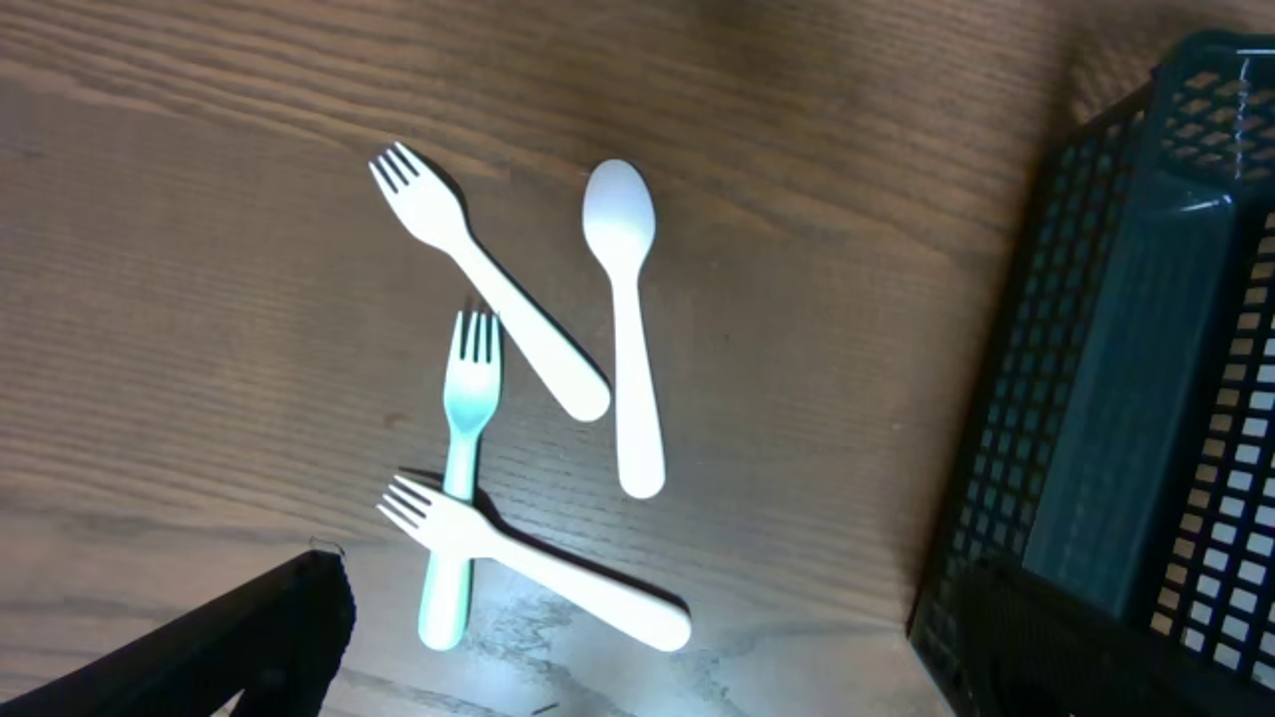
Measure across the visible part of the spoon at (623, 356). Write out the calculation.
Actual size ≈ 16.0 cm
Opposite edges: (616, 160), (629, 494)
Size in the image = sqrt((629 - 616)^2 + (494 - 160)^2) = 334 px
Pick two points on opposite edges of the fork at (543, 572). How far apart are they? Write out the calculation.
Actual size ≈ 16.2 cm
Opposite edges: (382, 495), (686, 640)
Size in the image = sqrt((686 - 382)^2 + (640 - 495)^2) = 337 px
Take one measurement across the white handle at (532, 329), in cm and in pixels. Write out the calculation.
Actual size ≈ 10.4 cm
Opposite edges: (464, 244), (601, 415)
Size in the image = sqrt((601 - 464)^2 + (415 - 244)^2) = 219 px
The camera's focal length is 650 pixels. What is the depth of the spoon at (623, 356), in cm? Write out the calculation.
Depth = focal length * actual size / size in the image = 650 * 16.0 / 334 = 31.1 cm
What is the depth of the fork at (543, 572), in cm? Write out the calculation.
Depth = focal length * actual size / size in the image = 650 * 16.2 / 337 = 31.2 cm
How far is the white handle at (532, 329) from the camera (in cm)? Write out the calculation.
Depth = focal length * actual size / size in the image = 650 * 10.4 / 219 = 30.9 cm
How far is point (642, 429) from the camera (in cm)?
31.1
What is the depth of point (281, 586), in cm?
8.4
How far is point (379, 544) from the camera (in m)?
0.309
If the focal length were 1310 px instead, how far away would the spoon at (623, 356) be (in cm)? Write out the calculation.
Depth = focal length * actual size / size in the image = 1310 * 16.0 / 334 = 62.8 cm
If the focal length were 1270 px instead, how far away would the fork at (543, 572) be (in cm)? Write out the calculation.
Depth = focal length * actual size / size in the image = 1270 * 16.2 / 337 = 61.1 cm
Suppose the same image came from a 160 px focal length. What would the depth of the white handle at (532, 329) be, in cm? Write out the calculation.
Depth = focal length * actual size / size in the image = 160 * 10.4 / 219 = 7.6 cm
